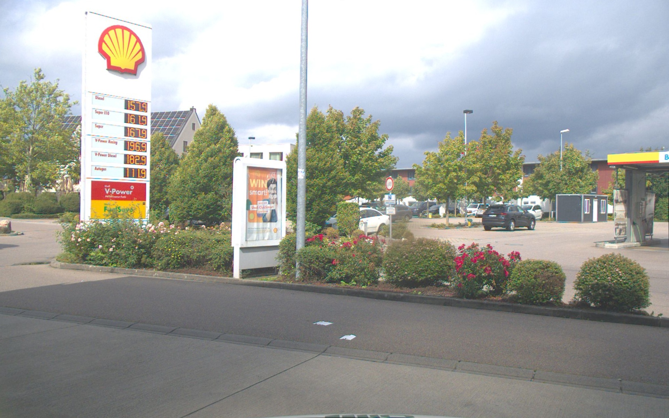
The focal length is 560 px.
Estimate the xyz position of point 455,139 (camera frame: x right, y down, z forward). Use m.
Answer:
(8.05, -4.38, 39.25)

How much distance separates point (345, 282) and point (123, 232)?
6688 mm

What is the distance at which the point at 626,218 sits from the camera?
2429 centimetres

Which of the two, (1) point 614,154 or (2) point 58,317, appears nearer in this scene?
(2) point 58,317

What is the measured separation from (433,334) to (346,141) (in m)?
24.8

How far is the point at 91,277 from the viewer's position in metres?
13.1

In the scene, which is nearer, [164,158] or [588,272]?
[588,272]

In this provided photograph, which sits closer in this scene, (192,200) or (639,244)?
(639,244)

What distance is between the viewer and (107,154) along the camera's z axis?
17.0 metres

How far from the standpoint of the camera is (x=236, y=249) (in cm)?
1301

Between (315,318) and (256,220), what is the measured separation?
5.56 metres

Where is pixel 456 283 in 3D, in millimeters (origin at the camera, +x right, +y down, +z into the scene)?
(1962, 1249, 9447)

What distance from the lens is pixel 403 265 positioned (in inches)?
404

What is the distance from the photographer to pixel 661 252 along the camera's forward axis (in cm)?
2092

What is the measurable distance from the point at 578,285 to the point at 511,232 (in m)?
25.5

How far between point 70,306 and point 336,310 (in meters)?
4.32

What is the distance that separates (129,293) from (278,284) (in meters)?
2.81

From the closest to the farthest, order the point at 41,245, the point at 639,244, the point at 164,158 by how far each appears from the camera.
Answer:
the point at 41,245 → the point at 639,244 → the point at 164,158

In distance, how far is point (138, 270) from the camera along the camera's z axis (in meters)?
13.5

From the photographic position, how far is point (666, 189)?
72638 mm

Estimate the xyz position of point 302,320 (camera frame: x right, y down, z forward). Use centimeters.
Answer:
(-53, 156, 796)

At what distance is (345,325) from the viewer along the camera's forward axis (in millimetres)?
7716

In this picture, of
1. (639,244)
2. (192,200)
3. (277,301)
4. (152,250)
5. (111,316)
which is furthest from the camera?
(192,200)
